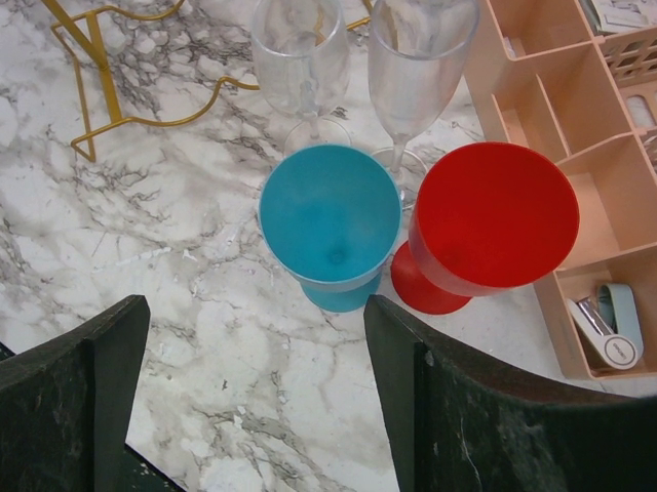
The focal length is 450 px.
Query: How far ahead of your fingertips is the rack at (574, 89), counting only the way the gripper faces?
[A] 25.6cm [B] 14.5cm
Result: A
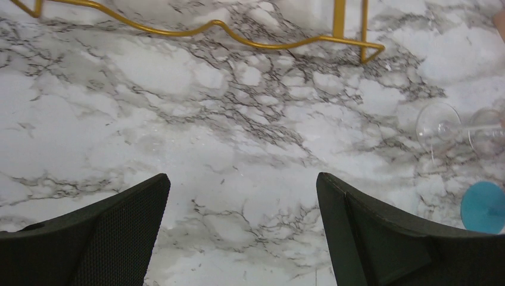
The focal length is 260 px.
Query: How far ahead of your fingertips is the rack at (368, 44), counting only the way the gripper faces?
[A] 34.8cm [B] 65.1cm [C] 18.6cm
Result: C
